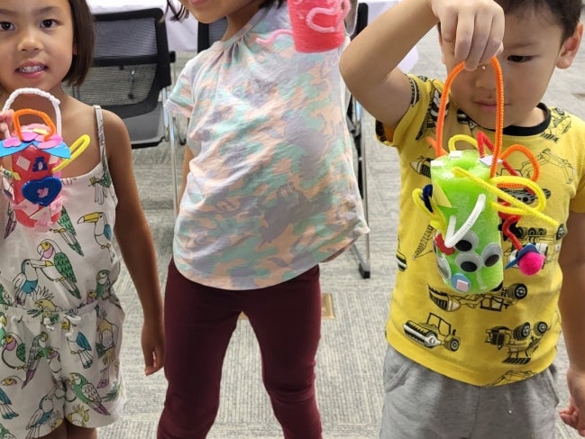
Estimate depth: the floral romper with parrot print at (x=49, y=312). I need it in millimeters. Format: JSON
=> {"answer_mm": 1149}
